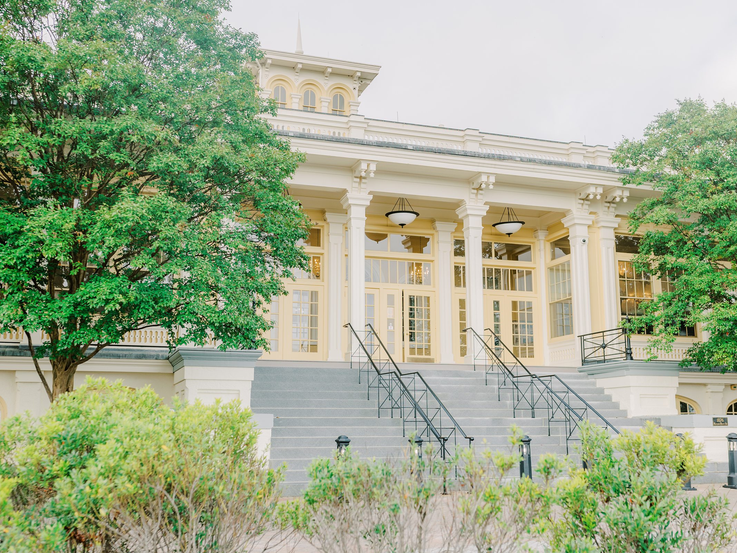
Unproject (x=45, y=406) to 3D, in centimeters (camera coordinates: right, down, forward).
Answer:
(-631, 254, 1262)

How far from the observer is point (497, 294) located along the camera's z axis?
19008mm

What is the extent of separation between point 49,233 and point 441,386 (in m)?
8.00

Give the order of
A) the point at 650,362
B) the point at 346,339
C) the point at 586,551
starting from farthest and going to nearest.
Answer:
the point at 346,339 → the point at 650,362 → the point at 586,551

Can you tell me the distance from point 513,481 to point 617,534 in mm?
702

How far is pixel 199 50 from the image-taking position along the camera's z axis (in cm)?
1022

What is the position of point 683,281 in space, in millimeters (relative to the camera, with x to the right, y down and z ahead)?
(6909, 102, 14246)

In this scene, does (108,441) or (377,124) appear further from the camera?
(377,124)

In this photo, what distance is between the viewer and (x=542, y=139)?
57.6 ft

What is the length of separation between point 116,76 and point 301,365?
767cm

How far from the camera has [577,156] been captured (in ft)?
56.0

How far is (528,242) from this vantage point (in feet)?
63.5

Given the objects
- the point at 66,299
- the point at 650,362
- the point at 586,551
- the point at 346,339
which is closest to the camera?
the point at 586,551

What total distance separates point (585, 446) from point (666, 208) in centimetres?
1136

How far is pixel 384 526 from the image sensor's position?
4110mm

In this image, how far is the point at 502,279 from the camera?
63.2 ft

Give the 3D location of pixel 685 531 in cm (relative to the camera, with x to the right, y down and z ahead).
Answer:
(219, 176, 449)

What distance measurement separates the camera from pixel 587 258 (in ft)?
57.1

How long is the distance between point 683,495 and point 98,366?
10896 mm

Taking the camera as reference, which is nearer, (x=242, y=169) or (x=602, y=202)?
(x=242, y=169)

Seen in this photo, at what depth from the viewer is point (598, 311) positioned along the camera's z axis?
17.3 m

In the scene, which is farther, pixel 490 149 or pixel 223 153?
pixel 490 149

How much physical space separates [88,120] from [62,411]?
6.10m
